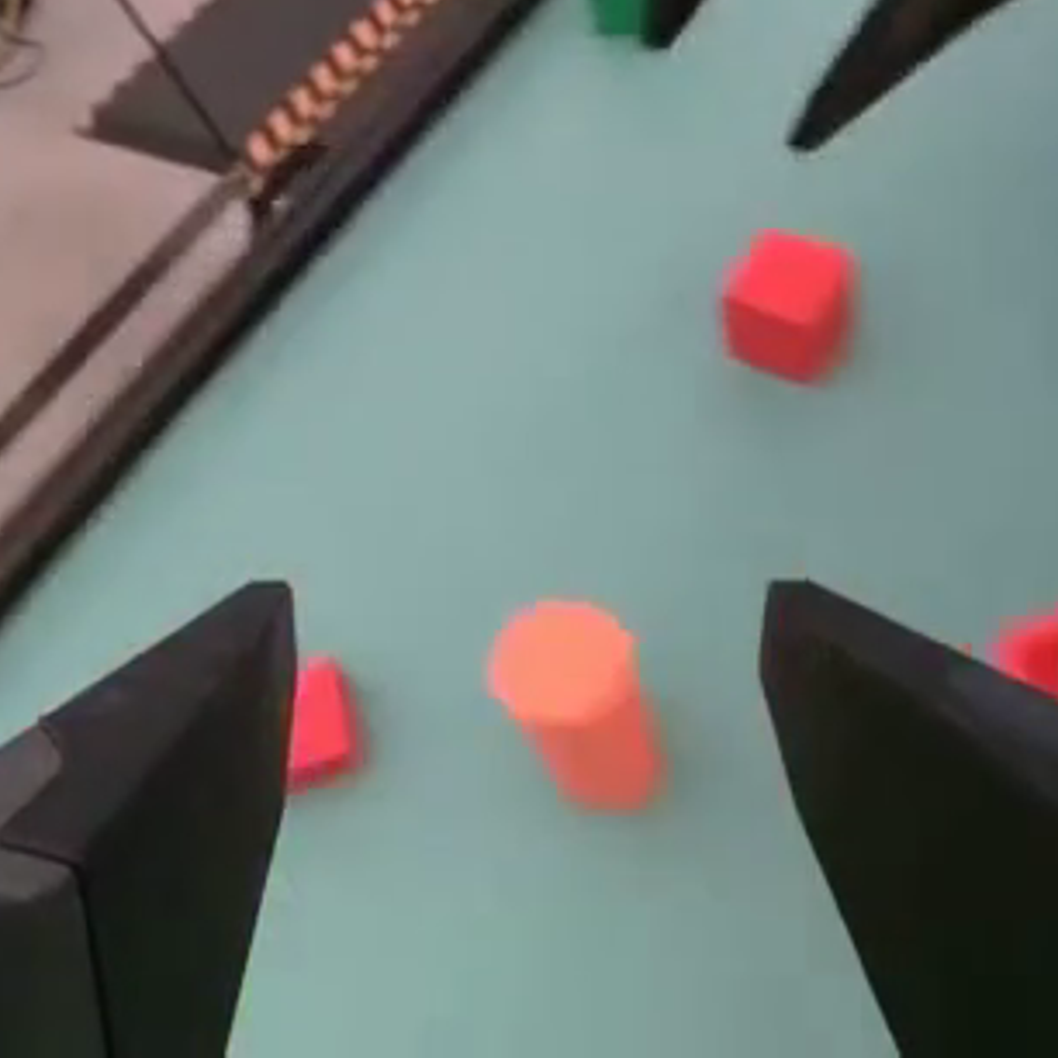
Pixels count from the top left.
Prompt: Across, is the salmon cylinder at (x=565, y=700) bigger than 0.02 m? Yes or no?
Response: Yes.

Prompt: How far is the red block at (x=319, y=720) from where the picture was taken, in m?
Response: 0.309 m.

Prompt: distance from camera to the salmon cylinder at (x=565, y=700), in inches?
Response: 9.6 in.

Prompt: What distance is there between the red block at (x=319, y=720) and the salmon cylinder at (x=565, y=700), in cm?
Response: 9.2 cm.

